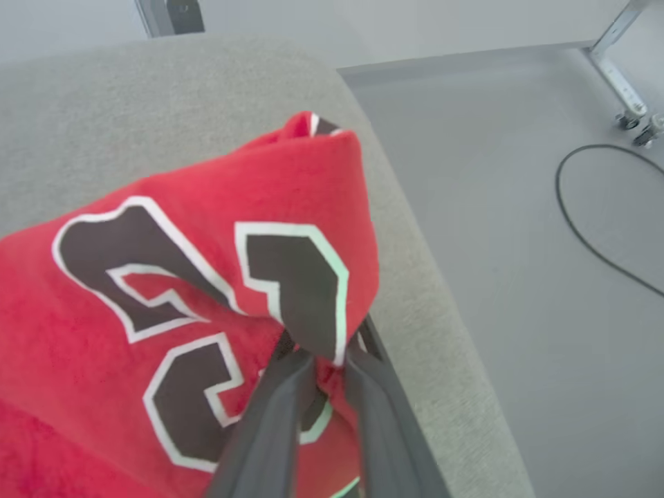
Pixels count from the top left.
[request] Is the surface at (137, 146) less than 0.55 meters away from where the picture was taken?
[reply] Yep.
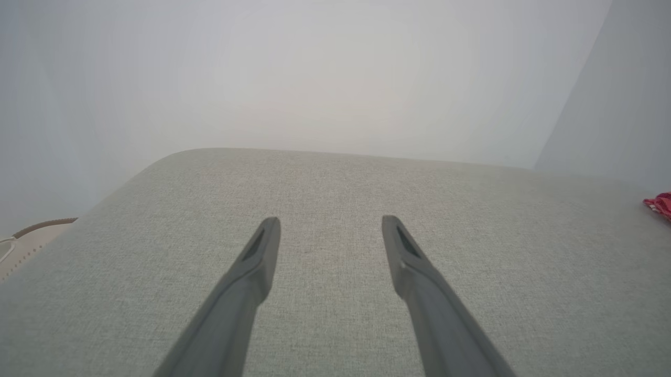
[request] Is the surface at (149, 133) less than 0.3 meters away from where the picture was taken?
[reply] Nope.
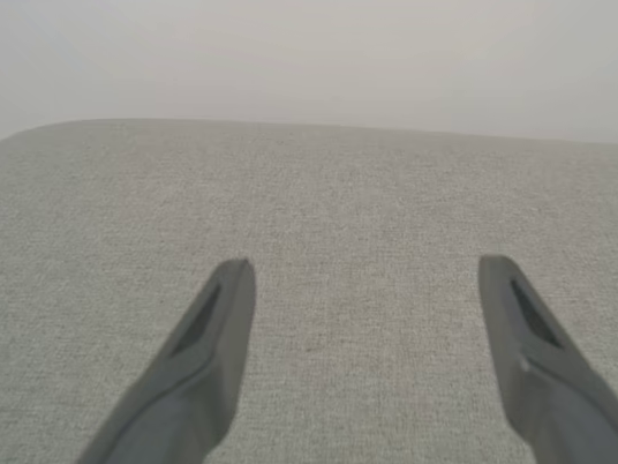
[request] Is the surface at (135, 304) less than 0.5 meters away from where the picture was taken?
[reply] Yep.
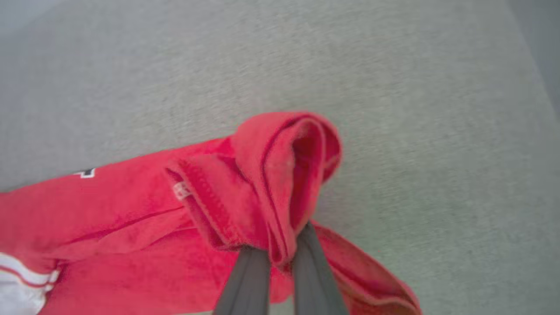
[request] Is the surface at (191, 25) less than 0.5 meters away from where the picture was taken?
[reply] Yep.
